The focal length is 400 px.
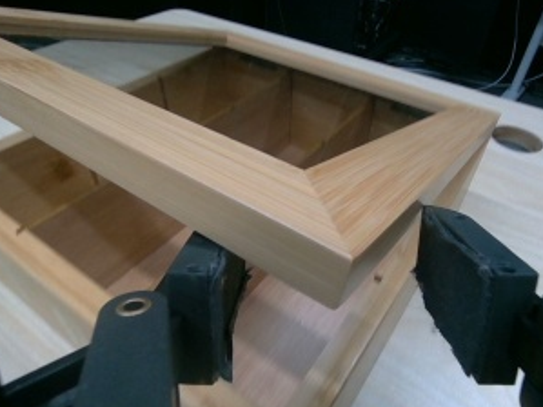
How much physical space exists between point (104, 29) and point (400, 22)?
209.4cm

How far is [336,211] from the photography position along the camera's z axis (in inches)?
3.28

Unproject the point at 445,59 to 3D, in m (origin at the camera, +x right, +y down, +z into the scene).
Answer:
(0.863, -0.715, 1.898)

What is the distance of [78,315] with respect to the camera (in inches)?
5.55

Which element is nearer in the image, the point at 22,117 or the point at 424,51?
the point at 22,117

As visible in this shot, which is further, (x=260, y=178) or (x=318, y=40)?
(x=318, y=40)

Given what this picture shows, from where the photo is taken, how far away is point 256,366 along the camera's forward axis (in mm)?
205

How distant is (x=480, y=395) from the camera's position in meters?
0.193

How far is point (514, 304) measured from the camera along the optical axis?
6.5 centimetres

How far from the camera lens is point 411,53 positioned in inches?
81.40

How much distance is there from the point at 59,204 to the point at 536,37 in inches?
76.59

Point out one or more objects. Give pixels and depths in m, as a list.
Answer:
- box (97, 237): 0.217 m

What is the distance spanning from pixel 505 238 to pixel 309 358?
0.570 ft

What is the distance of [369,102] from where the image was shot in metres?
0.273

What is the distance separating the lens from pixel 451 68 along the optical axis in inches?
74.68

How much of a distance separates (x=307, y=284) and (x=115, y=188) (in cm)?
16.1

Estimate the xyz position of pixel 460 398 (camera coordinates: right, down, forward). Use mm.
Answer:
(96, 100, 192)

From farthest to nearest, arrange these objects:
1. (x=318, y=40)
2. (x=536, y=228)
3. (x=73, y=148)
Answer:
(x=318, y=40) → (x=536, y=228) → (x=73, y=148)
